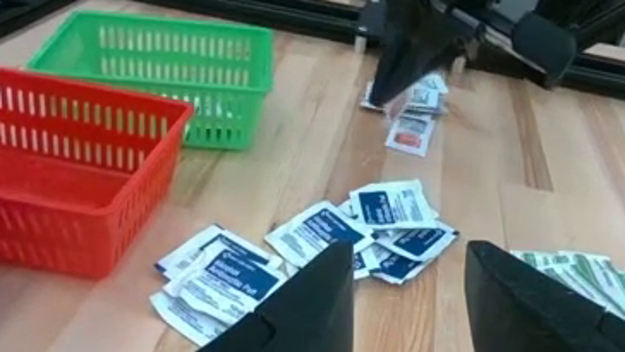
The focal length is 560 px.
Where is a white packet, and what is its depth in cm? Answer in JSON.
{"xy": [318, 227], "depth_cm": 34.1}
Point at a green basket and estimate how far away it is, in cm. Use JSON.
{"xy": [181, 59], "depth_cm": 45.7}
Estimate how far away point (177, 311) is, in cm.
27.7
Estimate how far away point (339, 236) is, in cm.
33.6
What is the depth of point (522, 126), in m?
0.51
